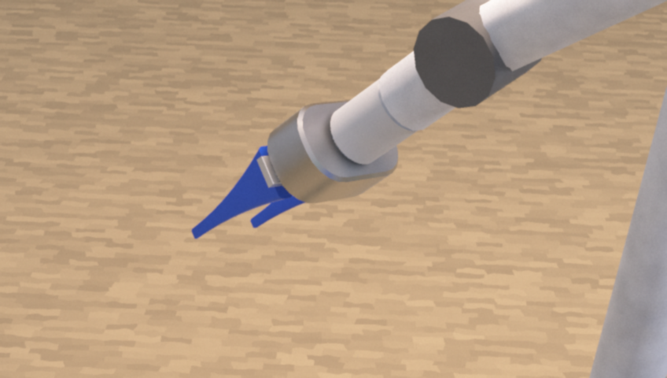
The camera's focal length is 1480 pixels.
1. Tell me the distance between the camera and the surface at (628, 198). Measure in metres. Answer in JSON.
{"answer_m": 1.55}
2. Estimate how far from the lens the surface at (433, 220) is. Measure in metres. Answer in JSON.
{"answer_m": 1.50}
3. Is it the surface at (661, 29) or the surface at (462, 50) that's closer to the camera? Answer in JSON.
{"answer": "surface at (462, 50)"}
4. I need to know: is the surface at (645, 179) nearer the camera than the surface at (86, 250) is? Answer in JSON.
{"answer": true}
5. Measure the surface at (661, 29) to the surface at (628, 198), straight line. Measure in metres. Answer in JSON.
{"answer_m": 0.45}
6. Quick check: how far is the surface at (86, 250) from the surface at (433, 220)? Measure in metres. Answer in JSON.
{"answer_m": 0.35}
